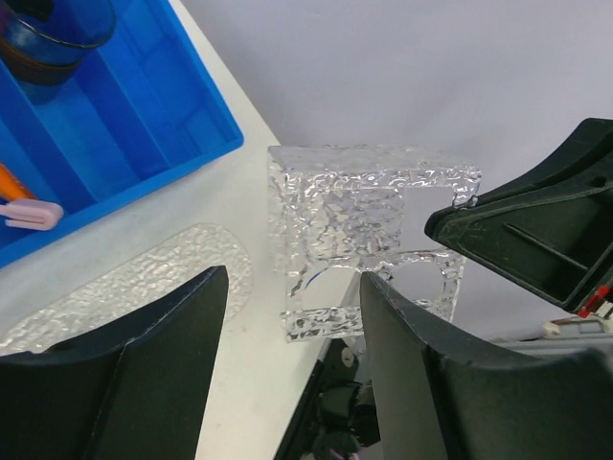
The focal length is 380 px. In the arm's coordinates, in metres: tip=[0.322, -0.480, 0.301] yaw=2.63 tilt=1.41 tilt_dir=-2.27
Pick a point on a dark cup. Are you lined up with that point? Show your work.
Dark cup: pixel (75, 21)
Spot straight below the gripper: (56, 344)
Error right in the image ≈ -0.080 m (measured in the arm's xy plane; from this camera angle, the point appears right of the landing spot)
Error up in the image ≈ 0.243 m
Image right, in the arm's axes = (cos(yaw), sin(yaw)) = (cos(2.63), sin(2.63)) = (-0.872, 0.490)
Image up, in the arm's axes = (-sin(yaw), cos(yaw)) = (-0.490, -0.872)
Move = error right · image right + error up · image up = -0.080 · (-0.872, 0.490) + 0.243 · (-0.490, -0.872) = (-0.049, -0.251) m
New position = tip + move = (0.322, -0.480) + (-0.049, -0.251) = (0.273, -0.731) m
Length of the move = √((-0.049)² + (-0.251)²) = 0.256 m
Lined up (within 0.02 m)? 0.256 ≥ 0.02, so no
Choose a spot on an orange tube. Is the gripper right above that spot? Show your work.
Orange tube: pixel (15, 191)
Spot straight below the gripper: (56, 344)
Error right in the image ≈ -0.069 m
Error up in the image ≈ 0.102 m
Image right, in the arm's axes = (cos(yaw), sin(yaw)) = (cos(2.63), sin(2.63)) = (-0.872, 0.490)
Image up, in the arm's axes = (-sin(yaw), cos(yaw)) = (-0.490, -0.872)
Move = error right · image right + error up · image up = -0.069 · (-0.872, 0.490) + 0.102 · (-0.490, -0.872) = (0.010, -0.123) m
New position = tip + move = (0.322, -0.480) + (0.010, -0.123) = (0.332, -0.603) m
Length of the move = √(0.010² + (-0.123)²) = 0.123 m
Lined up (within 0.02 m)? 0.123 ≥ 0.02, so no
